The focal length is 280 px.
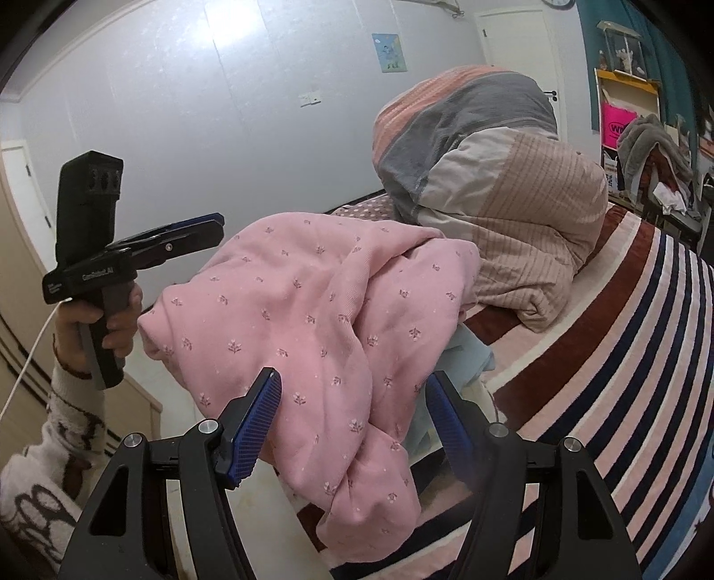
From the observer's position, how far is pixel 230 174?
1.588 m

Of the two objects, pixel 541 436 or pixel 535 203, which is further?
pixel 535 203

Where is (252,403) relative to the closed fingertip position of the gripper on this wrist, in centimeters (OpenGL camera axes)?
(-3.6, 0.0, 3.7)

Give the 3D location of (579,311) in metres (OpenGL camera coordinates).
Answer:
(0.473, -0.014, -0.420)

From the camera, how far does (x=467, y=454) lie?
7.0 centimetres

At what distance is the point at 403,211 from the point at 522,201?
0.320m

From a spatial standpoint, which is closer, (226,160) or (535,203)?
(535,203)

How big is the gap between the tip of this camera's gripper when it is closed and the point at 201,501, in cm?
9.1

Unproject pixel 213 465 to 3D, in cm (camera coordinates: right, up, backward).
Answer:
(-3.9, -4.6, -6.2)

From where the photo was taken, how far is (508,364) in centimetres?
39.2

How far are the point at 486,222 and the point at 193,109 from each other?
1.853 meters

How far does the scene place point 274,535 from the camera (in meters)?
0.618

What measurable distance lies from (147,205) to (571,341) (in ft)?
7.015

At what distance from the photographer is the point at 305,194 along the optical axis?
1915mm

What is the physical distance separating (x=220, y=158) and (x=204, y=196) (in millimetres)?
278

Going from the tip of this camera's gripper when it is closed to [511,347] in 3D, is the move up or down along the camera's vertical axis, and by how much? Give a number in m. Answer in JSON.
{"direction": "down", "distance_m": 0.039}

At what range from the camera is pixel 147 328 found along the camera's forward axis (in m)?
0.139

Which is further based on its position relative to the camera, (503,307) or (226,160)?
(226,160)

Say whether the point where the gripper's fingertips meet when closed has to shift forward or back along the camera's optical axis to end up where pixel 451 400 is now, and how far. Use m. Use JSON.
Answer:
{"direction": "back", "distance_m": 0.036}

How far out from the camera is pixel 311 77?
4.840 ft

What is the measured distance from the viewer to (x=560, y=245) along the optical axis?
0.430 meters

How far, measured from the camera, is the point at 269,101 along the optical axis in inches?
57.11

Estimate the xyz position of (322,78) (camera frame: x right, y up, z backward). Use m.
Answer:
(-0.192, 1.653, -1.508)

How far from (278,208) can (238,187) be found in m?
0.333

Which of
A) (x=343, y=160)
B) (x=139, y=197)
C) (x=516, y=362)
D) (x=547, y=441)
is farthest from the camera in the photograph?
(x=343, y=160)

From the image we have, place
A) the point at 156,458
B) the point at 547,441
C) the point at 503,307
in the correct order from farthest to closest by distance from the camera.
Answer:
the point at 503,307, the point at 547,441, the point at 156,458

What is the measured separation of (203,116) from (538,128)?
183.6 cm
